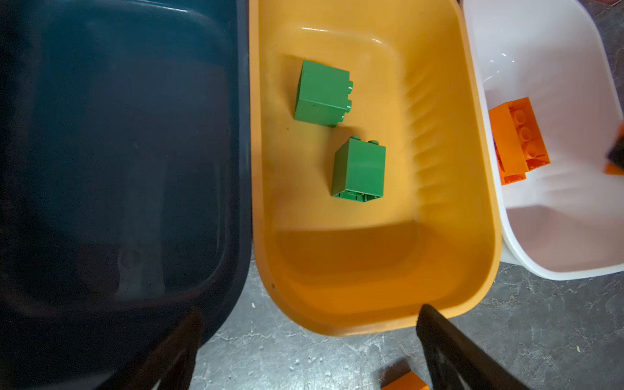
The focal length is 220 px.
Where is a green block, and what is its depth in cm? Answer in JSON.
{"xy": [323, 90], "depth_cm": 17.0}
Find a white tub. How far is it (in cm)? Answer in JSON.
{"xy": [536, 42], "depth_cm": 24.4}
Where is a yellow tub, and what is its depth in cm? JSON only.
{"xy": [354, 263], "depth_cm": 18.6}
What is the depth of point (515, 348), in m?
0.21
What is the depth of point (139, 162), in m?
0.16
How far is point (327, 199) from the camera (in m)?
0.19
